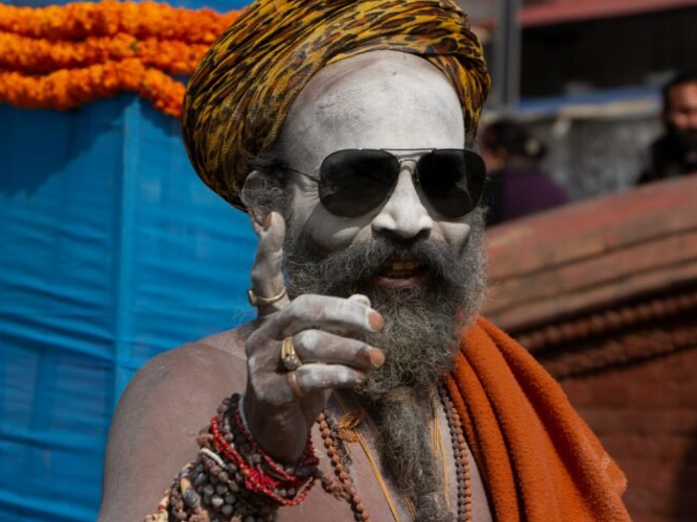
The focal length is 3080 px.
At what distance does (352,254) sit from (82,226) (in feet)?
5.06

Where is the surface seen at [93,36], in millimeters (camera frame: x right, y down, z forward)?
(-544, -480, 6575)

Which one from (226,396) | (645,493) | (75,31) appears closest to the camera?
(226,396)

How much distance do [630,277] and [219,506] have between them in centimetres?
840

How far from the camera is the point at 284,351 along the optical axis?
3.97m

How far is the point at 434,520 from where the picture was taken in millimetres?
5294

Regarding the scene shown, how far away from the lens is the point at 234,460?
4097mm

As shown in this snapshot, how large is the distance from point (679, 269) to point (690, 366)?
0.41 metres

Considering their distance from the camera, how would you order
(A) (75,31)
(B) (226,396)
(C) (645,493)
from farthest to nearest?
(C) (645,493) > (A) (75,31) > (B) (226,396)

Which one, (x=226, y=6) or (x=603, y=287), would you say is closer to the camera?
(x=226, y=6)

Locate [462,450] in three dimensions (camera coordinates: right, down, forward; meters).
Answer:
(0.21, 0.34, 5.54)

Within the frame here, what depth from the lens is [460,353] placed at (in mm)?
5791

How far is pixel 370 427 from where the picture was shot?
17.9 feet

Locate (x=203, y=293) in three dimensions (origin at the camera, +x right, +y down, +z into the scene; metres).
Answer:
(-0.32, 0.07, 6.71)

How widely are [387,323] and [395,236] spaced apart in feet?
0.57

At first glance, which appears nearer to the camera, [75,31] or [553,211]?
[75,31]

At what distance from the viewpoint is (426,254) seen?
5195 mm

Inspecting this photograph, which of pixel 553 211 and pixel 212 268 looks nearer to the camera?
pixel 212 268

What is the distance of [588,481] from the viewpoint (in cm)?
566

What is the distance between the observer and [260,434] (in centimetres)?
410

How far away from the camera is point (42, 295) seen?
6.73 metres

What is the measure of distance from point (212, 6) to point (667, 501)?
235 inches

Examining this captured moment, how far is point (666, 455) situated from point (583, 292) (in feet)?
2.45
